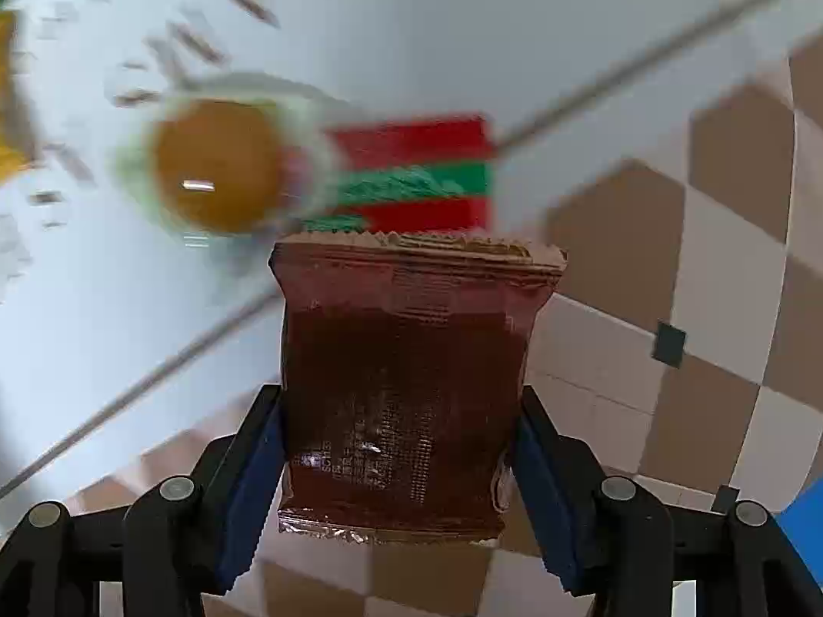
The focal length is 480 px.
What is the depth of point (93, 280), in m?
0.157
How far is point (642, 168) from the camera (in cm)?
13.1
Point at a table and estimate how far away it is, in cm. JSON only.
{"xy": [746, 184], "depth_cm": 12.9}
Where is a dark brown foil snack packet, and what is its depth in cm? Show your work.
Pixel: (404, 391)
Opposite edges: (283, 386), (519, 389)
Span in the image = sqrt((519 - 283)**2 + (389 - 386)**2) = 236 px
Physical span ~ 5.3 cm
Distance = focal length * physical span / span in the image = 480 * 5.3 / 236 = 10.8 cm
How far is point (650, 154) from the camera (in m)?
0.130
